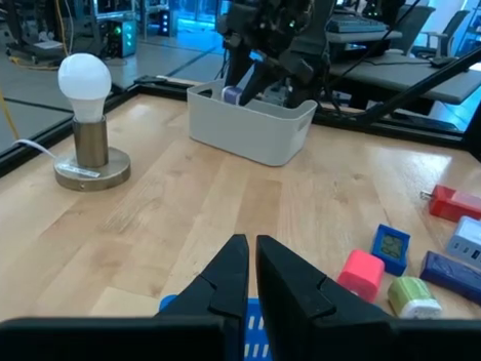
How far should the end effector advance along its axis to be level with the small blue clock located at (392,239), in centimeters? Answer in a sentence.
Along the gripper's pointing direction, the small blue clock located at (392,239) lies ahead of the fingertips by 23.9 cm.
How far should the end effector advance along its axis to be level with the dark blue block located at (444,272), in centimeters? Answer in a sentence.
Along the gripper's pointing direction, the dark blue block located at (444,272) lies ahead of the fingertips by 18.6 cm.
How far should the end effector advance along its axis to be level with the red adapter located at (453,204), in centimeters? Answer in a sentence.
Along the gripper's pointing direction, the red adapter located at (453,204) lies ahead of the fingertips by 31.2 cm.
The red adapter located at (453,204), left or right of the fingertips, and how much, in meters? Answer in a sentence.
The left/right gap between the gripper fingers and the red adapter located at (453,204) measures 0.302 m right.
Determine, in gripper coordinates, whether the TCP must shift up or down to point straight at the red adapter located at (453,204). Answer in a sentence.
For pointing at the red adapter located at (453,204), the required vertical shift in the gripper's own frame is down.
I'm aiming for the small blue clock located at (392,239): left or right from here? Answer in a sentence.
To center on the small blue clock located at (392,239), the arm must translate right.
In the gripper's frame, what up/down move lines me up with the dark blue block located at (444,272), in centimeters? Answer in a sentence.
The up/down move of the end effector in its own frame that lines it up with the dark blue block located at (444,272) is 13.7 cm down.
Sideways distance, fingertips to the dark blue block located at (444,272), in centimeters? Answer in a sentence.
Centering the tool tip on the dark blue block located at (444,272) calls for a sideways translation of 21.5 cm right.
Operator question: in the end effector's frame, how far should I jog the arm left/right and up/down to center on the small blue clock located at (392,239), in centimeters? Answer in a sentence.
Aligning the claw with the small blue clock located at (392,239) in the tool frame takes 18.5 cm right and 12.9 cm down.
